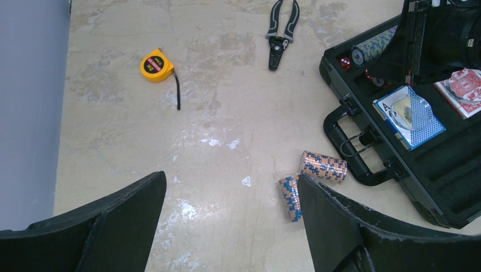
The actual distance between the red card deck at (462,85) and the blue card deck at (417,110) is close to 9.1 cm.
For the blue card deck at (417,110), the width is 6.8 cm.
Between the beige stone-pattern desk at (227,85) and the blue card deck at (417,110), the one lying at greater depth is the beige stone-pattern desk.
